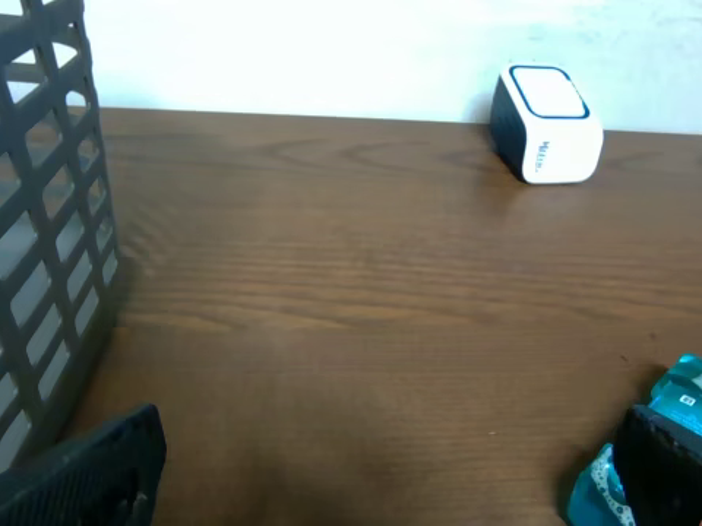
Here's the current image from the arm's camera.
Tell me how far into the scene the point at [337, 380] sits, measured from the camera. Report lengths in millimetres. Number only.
279

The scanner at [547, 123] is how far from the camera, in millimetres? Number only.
442

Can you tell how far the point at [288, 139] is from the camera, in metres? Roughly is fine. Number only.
0.52

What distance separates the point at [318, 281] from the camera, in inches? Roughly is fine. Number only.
14

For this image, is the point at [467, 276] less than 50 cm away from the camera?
Yes.

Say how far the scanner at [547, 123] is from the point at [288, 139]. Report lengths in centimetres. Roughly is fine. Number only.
27

